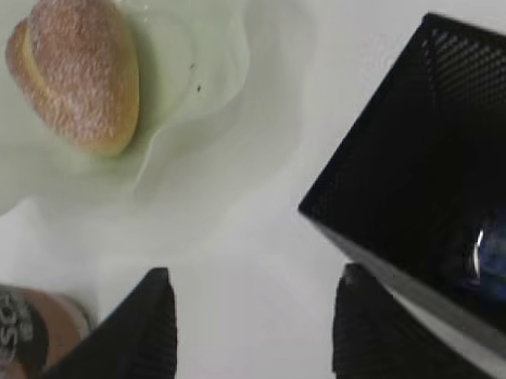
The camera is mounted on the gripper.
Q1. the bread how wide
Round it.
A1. 3 in

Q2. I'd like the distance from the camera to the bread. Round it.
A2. 11 in

